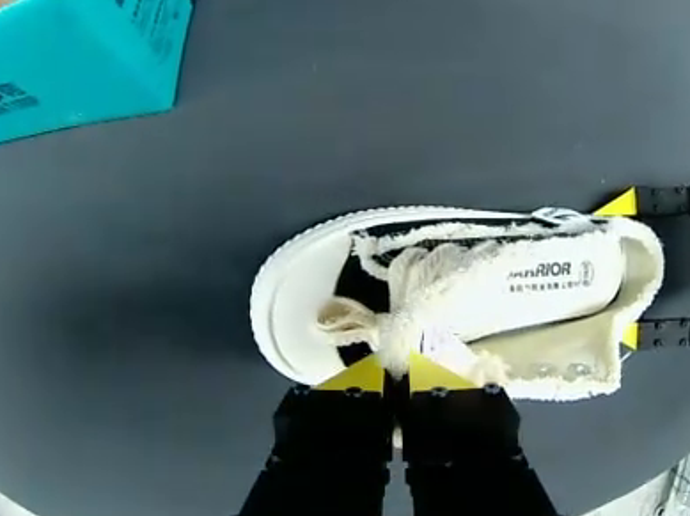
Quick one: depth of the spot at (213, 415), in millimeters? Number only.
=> 225
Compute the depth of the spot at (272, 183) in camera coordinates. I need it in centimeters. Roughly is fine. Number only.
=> 23
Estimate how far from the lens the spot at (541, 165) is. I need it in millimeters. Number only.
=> 232
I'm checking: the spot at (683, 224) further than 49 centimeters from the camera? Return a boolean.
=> False
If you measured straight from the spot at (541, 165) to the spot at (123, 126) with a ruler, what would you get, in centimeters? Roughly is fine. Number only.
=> 30
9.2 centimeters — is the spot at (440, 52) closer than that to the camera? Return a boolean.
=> False
